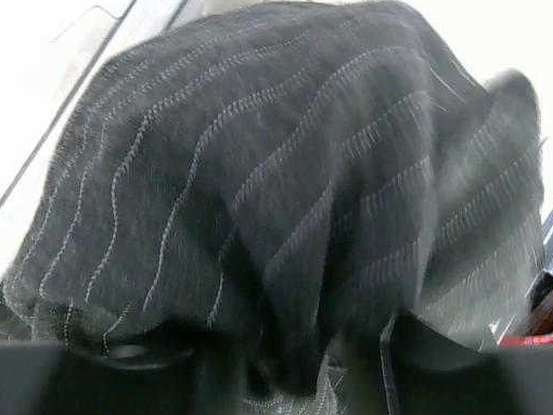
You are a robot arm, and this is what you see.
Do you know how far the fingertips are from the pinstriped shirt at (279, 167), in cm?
6.0 cm

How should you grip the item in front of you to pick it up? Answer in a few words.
Pinch a fold firmly and lift.

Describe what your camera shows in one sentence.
A bunched-up piece of dark grey fabric with thin light stripes fills most of the view, with dark, blurry gripper parts along the bottom edge and a pale surface behind it.

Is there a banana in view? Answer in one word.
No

